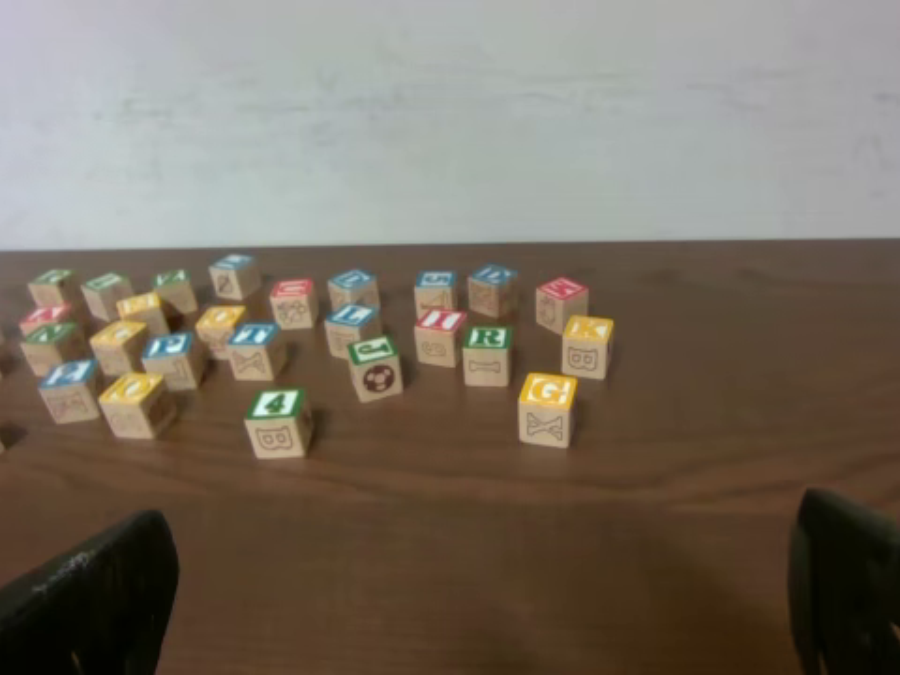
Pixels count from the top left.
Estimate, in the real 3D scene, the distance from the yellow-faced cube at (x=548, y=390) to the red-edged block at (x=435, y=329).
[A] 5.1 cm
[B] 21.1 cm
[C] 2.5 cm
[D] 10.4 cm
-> [D] 10.4 cm
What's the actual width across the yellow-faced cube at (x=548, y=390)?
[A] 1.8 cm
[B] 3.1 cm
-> [B] 3.1 cm
